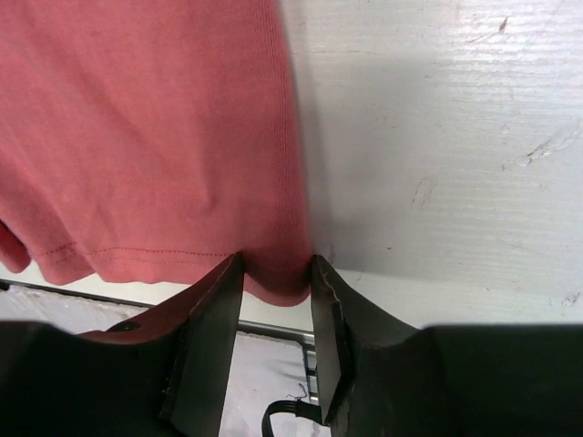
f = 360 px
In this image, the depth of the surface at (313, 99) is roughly 4.2 inches.
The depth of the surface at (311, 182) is 5.0 inches.
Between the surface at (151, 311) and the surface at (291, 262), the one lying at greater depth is the surface at (291, 262).
